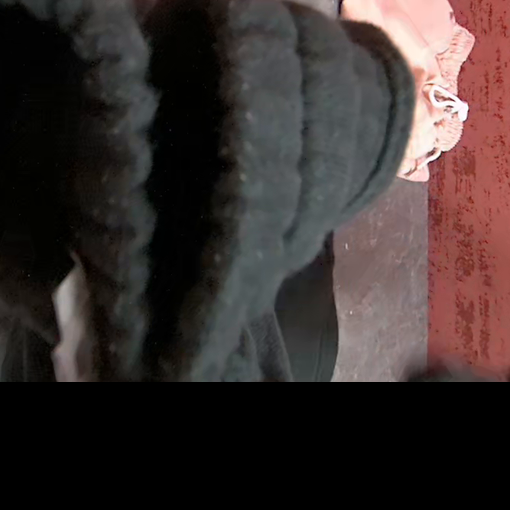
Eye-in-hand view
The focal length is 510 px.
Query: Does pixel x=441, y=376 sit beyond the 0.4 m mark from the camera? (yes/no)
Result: No.
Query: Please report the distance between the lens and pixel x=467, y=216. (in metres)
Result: 0.873 m.
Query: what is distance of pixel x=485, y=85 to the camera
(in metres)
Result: 0.864 m.
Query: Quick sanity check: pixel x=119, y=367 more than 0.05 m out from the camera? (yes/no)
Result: Yes.
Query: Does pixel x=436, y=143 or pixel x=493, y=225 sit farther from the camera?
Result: Pixel x=493, y=225.
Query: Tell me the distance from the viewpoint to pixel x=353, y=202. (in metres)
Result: 0.122 m.
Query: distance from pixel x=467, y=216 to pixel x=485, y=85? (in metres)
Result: 0.187 m.
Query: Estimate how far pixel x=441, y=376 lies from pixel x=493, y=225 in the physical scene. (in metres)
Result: 0.729 m.
